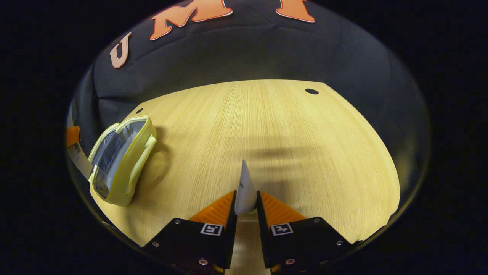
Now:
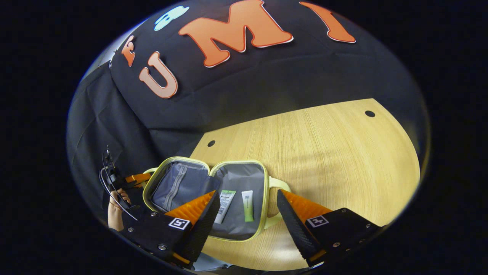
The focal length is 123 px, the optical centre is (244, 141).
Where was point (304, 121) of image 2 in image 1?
[223, 91]
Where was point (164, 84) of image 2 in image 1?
[120, 56]
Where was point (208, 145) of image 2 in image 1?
[136, 112]
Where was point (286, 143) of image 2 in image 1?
[192, 110]
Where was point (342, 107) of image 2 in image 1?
[278, 83]
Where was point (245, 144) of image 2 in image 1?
[160, 112]
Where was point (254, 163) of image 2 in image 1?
[145, 122]
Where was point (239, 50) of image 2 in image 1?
[179, 25]
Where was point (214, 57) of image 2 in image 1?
[159, 32]
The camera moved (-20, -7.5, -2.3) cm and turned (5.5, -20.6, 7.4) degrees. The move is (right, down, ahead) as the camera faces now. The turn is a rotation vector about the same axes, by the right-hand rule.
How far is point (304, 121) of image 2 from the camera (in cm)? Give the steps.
In image 1: (223, 91)
Lens distortion: too large to triangulate
Depth by eye ≈ 48.0 cm
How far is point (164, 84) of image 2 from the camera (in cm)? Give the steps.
In image 1: (120, 56)
Lens distortion: too large to triangulate
Depth by eye ≈ 47.8 cm
